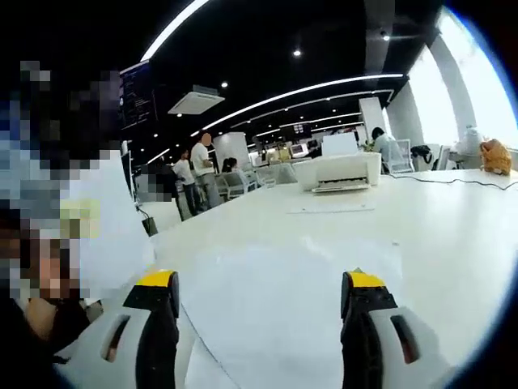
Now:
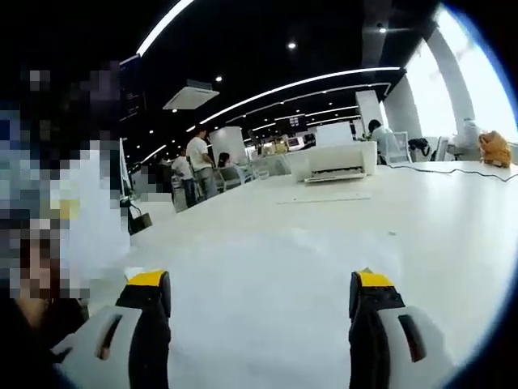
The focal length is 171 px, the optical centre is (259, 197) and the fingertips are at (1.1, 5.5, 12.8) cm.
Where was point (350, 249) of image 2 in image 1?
[357, 259]
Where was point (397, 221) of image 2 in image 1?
[400, 232]
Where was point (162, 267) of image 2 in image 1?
[171, 269]
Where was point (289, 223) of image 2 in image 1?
[296, 232]
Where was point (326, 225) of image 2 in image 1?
[334, 236]
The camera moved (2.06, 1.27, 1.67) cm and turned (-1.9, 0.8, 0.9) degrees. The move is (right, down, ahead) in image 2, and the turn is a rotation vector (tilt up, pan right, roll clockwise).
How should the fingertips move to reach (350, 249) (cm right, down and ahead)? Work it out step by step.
Same point in image 1: (357, 259)
Lens distortion: too large to triangulate
Estimated depth ≈ 21.4 cm
Right of the camera ≈ 13.2 cm
Down from the camera ≈ 7.5 cm
Offset = (right, down, depth) - fingertips = (13.2, 7.5, 21.4) - (1.1, 5.5, 12.8) = (12.1, 2.0, 8.6) cm
Between the fingers? no
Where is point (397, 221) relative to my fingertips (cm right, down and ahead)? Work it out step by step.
Same point in image 1: (400, 232)
Lens distortion: too large to triangulate
Estimated depth ≈ 23.4 cm
Right of the camera ≈ 25.3 cm
Down from the camera ≈ 4.5 cm
Offset = (right, down, depth) - fingertips = (25.3, 4.5, 23.4) - (1.1, 5.5, 12.8) = (24.2, -1.0, 10.6) cm
Between the fingers? no
